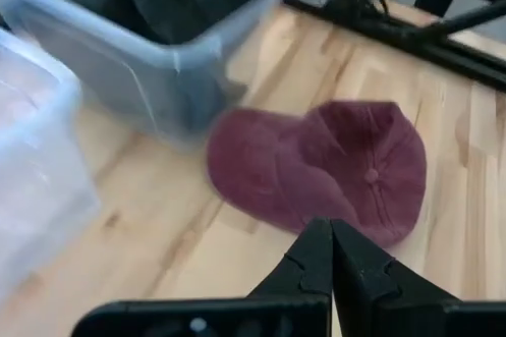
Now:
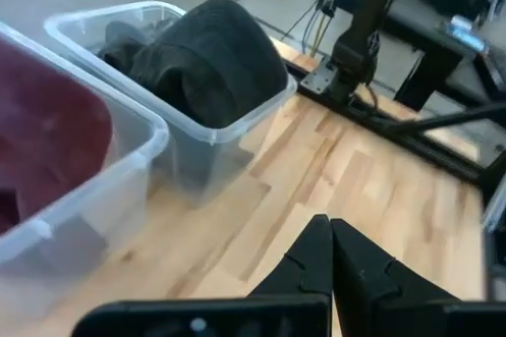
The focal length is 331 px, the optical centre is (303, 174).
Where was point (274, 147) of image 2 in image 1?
[272, 76]
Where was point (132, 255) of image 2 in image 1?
[117, 217]
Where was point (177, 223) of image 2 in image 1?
[165, 176]
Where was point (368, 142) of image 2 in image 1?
[383, 57]
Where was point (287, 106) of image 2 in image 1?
[283, 24]
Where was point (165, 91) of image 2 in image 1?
[114, 9]
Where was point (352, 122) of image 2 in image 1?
[363, 37]
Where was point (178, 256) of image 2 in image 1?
[170, 213]
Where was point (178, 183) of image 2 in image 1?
[159, 130]
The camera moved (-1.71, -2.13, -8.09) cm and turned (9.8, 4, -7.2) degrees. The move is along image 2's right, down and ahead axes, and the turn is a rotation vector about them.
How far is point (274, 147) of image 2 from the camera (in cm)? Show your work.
In image 1: (272, 76)
Lens distortion: small
Corrected for the turn = (272, 76) rotated by (-9.8, -4, 7.2) degrees = (259, 130)
Disparity in y = 130 - 147 = -17 px
Pixels from centre = 130 - 174 = -44 px
Depth = (focal length × move down - pixels from centre × move ahead) / disparity = (331 × (-2.13) - (-44) × (-8.09)) / (-17) = (-705.03 - 355.96) / (-17) = -1060.99 / (-17) = 62.4 cm
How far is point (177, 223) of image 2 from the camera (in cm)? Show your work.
In image 1: (165, 176)
Lens distortion: small
Corrected for the turn = (165, 176) rotated by (-9.8, -4, 7.2) degrees = (132, 214)
Disparity in x = 132 - 177 = -45 px
Pixels from centre = 132 - 303 = -171 px
Depth = (focal length × move right - pixels from centre × move ahead) / disparity = (331 × (-1.71) - (-171) × (-8.09)) / (-45) = (-566.01 - 1383.39) / (-45) = -1949.4 / (-45) = 43.3 cm
